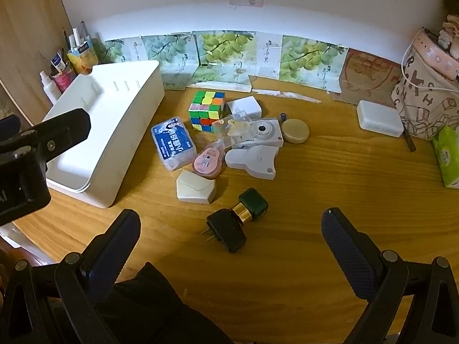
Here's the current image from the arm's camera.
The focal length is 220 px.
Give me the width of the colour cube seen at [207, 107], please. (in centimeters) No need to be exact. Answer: 6 cm
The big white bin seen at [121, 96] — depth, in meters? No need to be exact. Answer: 0.49 m
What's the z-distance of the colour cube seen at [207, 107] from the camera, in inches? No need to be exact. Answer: 14 in
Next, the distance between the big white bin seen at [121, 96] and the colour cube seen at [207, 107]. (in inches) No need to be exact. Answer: 11 in
